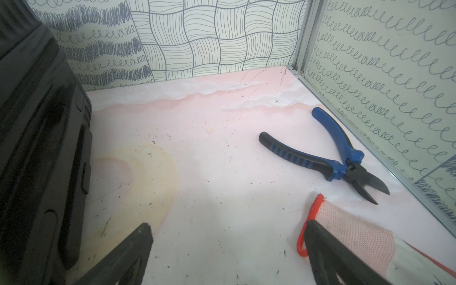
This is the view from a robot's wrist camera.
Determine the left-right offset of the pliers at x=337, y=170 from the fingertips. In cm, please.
Right 13.1 cm
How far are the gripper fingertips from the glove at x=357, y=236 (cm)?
Approximately 13.4 cm
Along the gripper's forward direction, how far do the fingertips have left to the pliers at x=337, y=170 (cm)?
Approximately 9.3 cm
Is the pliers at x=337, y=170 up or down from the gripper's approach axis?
Down
